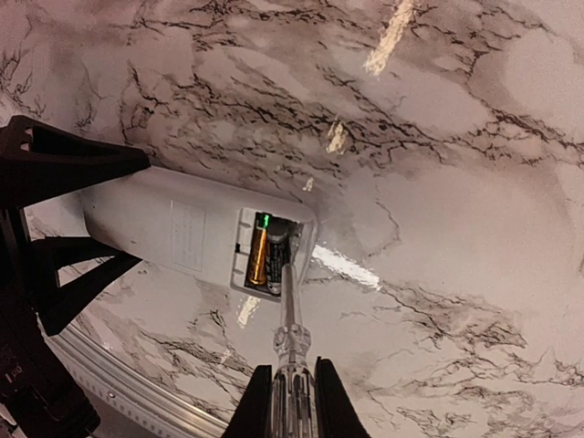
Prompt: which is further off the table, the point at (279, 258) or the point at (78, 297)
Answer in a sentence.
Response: The one that's higher is the point at (78, 297).

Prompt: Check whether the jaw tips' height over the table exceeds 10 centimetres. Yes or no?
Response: No.

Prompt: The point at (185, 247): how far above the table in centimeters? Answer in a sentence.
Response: Relative to the table, the height of the point at (185, 247) is 1.9 centimetres.

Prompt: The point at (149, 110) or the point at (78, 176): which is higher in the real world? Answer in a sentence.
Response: The one that's higher is the point at (78, 176).

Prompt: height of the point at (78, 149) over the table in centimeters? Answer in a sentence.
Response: Relative to the table, the height of the point at (78, 149) is 3.2 centimetres.

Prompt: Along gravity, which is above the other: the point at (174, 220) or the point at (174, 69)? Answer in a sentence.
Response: Of the point at (174, 220) and the point at (174, 69), the point at (174, 220) is higher.

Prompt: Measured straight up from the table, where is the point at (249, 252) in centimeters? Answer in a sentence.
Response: The point at (249, 252) is 1.5 centimetres above the table.

